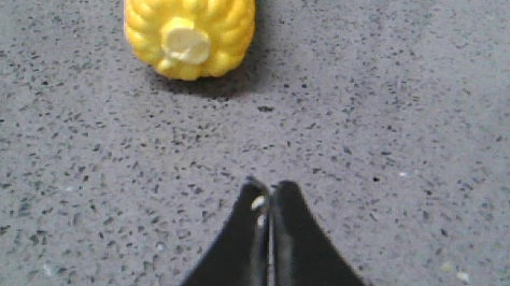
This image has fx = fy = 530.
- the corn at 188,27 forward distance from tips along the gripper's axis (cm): 8.0
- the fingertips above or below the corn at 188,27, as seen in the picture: below
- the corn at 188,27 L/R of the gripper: left
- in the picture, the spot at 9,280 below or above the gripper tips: below
